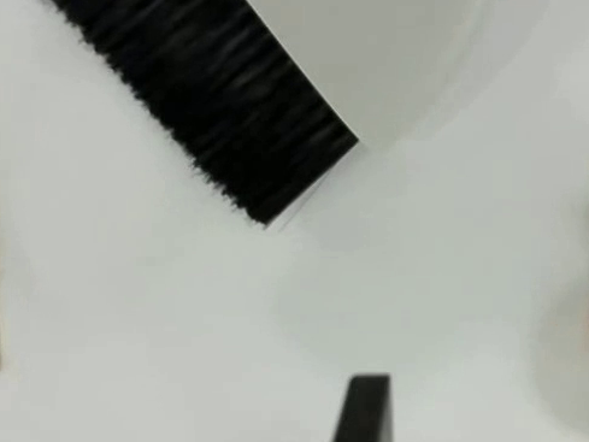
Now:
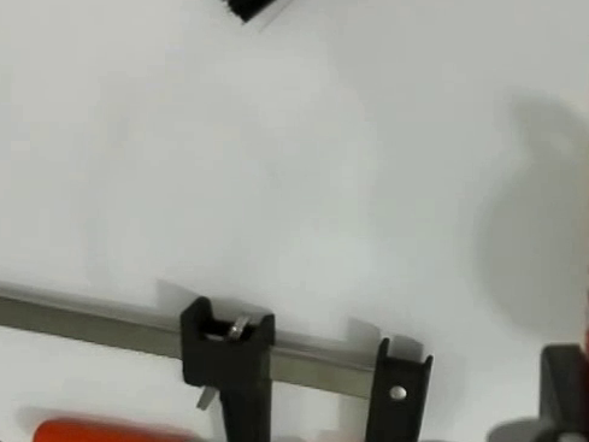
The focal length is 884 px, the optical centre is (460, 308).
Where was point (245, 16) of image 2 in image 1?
[265, 221]
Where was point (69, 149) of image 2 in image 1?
[107, 363]
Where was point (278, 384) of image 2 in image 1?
out of view
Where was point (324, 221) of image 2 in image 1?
hidden
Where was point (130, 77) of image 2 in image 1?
[158, 289]
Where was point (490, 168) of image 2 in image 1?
[529, 319]
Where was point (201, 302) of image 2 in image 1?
out of view
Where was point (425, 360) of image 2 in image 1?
out of view
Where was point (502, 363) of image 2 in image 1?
out of view
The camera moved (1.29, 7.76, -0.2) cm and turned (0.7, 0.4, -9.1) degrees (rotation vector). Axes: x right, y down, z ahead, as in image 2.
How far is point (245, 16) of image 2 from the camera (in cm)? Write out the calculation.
Match in image 1: (265, 221)
Lens distortion: small
With the camera's turn undone = (265, 221) rotated by (-0.7, -0.4, 9.1) degrees = (274, 202)
Shift in y = 202 - 16 = 186 px
Pixels from centre = 202 - 308 = -106 px
Depth = (focal length · move down - pixels from centre · move ahead) / shift = (884 · 7.76 - (-106) · (-0.2)) / 186 = (6859.84 - 21.2) / 186 = 6838.64 / 186 = 36.8 cm
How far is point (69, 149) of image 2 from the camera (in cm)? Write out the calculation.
Match in image 1: (107, 363)
Lens distortion: small
With the camera's turn undone = (107, 363) rotated by (-0.7, -0.4, 9.1) degrees = (95, 317)
Shift in y = 317 - 149 = 168 px
Pixels from centre = 317 - 308 = 9 px
Depth = (focal length · move down - pixels from centre · move ahead) / shift = (884 · 7.76 - 9 · (-0.2)) / 168 = (6859.84 - (-1.8)) / 168 = 6861.64 / 168 = 40.8 cm
